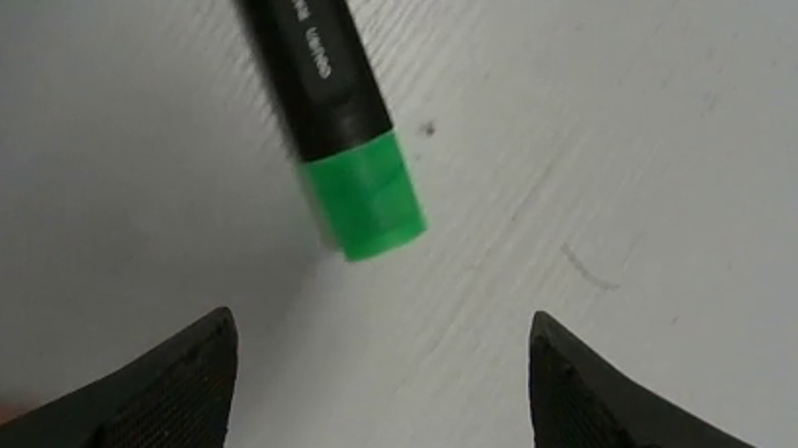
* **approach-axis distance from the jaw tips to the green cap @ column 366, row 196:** 2.4 inches
